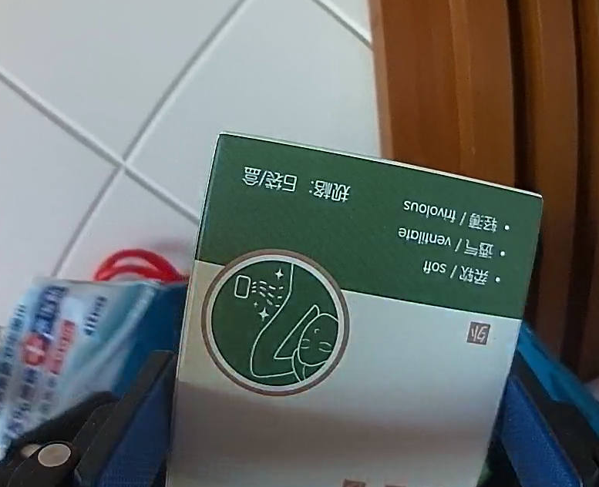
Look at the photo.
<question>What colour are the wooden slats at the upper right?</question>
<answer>The wooden slats are brown.</answer>
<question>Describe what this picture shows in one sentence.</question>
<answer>A printed carton with upside-down Chinese and English text is seen close up between dark gripper fingers, with a plastic package, white tiles and brown wooden slats behind it.</answer>
<question>Please compare pixel x=449, y=148 and pixel x=592, y=354 and say which is nearer to the camera.</question>
<answer>Pixel x=449, y=148</answer>
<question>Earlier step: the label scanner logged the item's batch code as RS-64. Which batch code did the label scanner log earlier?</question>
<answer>Batch code RS-64</answer>
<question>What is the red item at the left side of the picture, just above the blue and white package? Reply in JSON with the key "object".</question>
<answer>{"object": "red looped cord or band"}</answer>
<question>The point located at x=563, y=381 further away than pixel x=560, y=96?</question>
<answer>No</answer>
